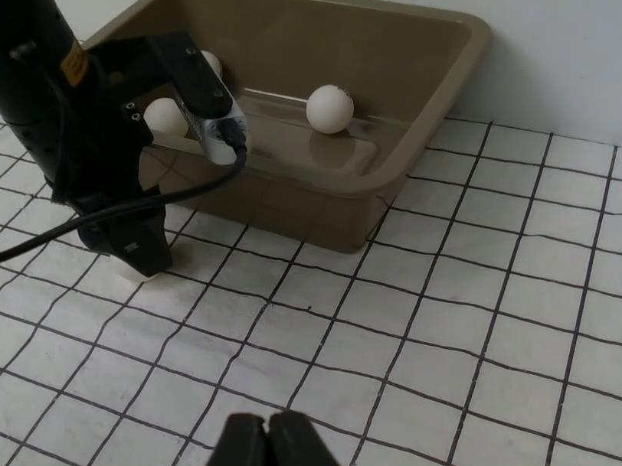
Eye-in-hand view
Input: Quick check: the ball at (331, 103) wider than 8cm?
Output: no
